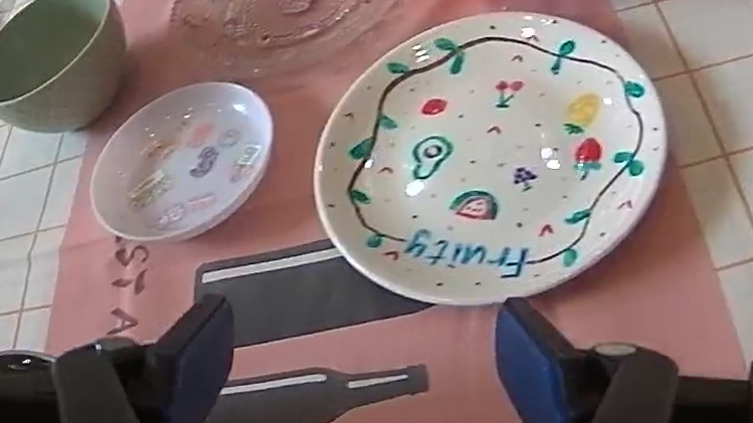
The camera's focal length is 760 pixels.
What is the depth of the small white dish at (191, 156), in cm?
36.9
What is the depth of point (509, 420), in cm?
24.3
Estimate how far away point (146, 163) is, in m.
0.374
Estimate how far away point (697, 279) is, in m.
0.252
